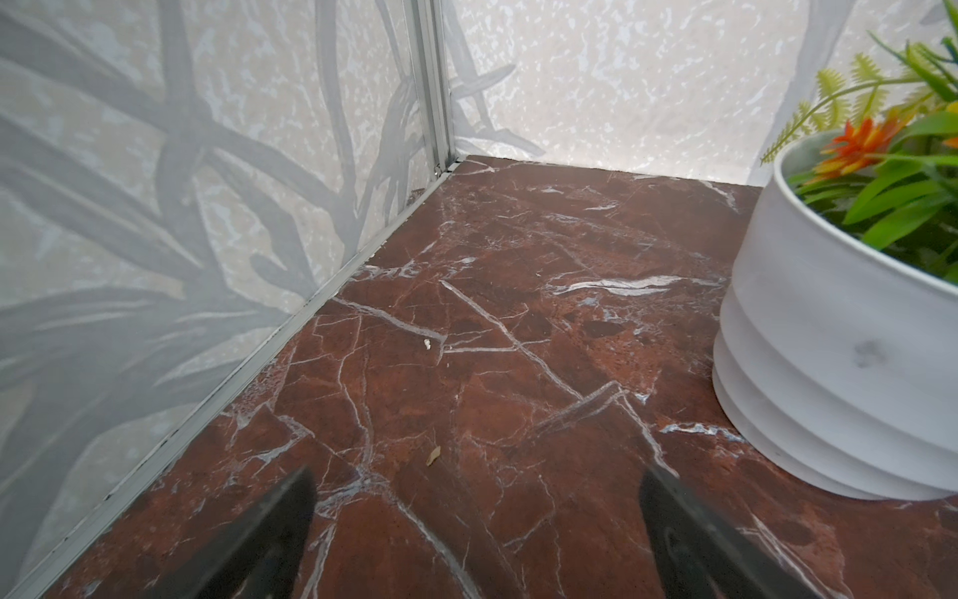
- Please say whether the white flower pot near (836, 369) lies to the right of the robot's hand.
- yes
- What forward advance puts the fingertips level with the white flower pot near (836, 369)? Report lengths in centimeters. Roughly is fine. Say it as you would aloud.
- three centimetres
